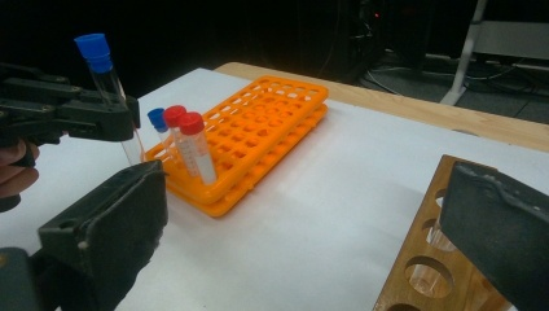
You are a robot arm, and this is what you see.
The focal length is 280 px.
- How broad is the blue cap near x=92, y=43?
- Around 1.5 cm, I'd say.
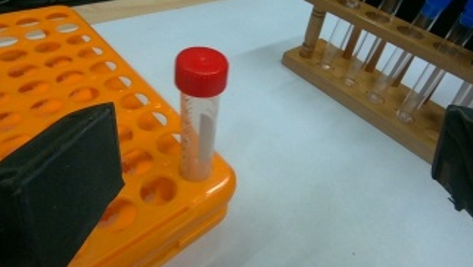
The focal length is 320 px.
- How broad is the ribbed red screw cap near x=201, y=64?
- Around 2.0 cm, I'd say.
